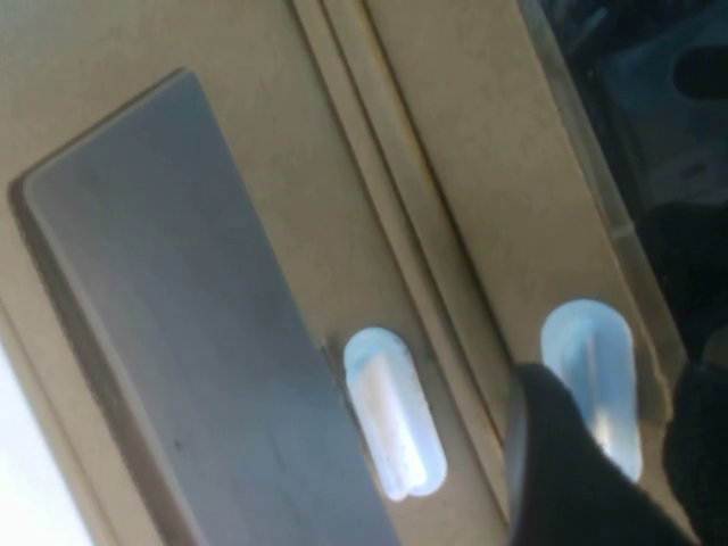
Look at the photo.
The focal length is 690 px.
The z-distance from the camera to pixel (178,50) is 156 millimeters.
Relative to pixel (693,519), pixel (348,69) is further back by 30 millimeters.
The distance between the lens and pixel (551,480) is 73 millimeters.
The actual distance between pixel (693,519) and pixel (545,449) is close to 46 millimeters.
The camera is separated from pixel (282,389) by 167 millimeters.
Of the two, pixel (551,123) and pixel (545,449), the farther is pixel (551,123).
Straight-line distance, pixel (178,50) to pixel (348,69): 43 millimeters.
